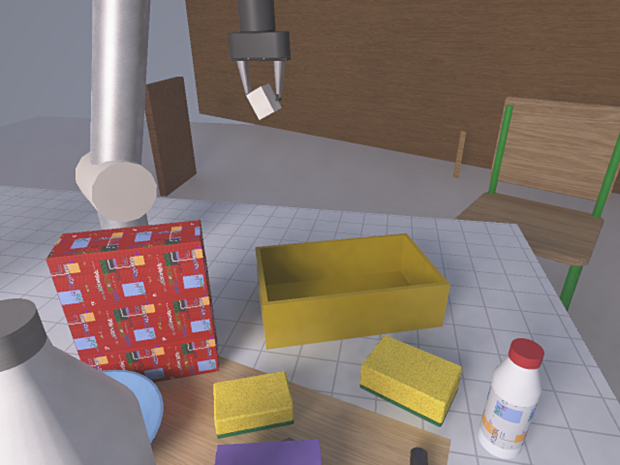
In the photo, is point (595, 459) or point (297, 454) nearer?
point (297, 454)

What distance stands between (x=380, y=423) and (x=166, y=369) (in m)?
0.278

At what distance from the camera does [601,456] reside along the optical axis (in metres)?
0.449

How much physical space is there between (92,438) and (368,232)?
2.536ft

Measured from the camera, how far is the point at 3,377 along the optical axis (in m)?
0.170

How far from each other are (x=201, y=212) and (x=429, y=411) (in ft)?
2.383

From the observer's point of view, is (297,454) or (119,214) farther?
(119,214)

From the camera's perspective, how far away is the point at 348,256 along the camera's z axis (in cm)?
74.1

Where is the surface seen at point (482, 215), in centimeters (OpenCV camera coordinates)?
(64.9, -6.4, 155.3)

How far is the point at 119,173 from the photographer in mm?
680

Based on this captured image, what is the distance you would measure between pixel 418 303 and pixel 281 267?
0.245 m

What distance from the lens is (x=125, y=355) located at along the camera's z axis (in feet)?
1.683

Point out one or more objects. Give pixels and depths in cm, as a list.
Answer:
- bottle (511, 399): 41.1 cm
- bin (343, 276): 75.9 cm
- box (139, 298): 48.2 cm
- sponge (252, 404): 47.5 cm

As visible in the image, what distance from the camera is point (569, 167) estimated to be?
1.542 m

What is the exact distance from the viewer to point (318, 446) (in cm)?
41.6

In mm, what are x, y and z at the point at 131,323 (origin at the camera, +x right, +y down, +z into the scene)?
(-214, 108, 495)

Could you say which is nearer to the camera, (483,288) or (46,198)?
(483,288)

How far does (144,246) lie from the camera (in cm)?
45.9
